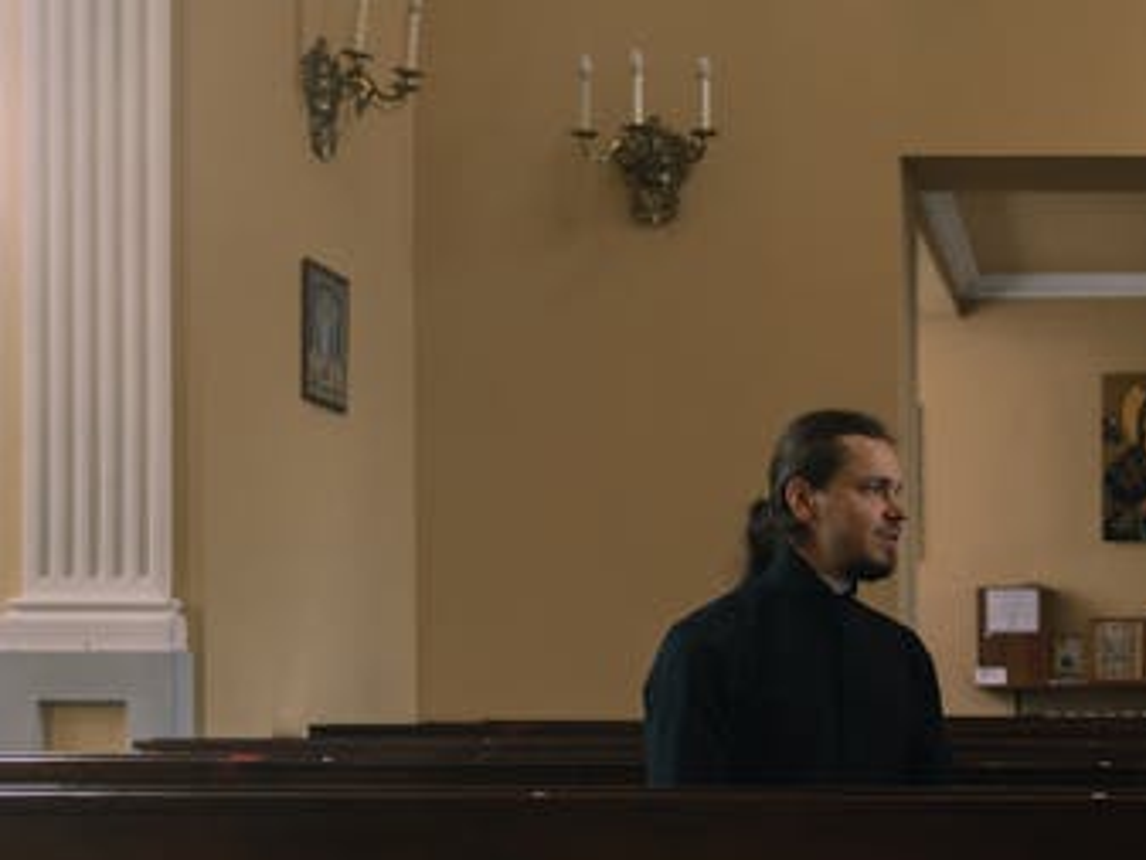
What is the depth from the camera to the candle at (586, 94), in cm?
662.5
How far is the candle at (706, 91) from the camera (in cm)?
662.1
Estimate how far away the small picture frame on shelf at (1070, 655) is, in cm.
1169.5
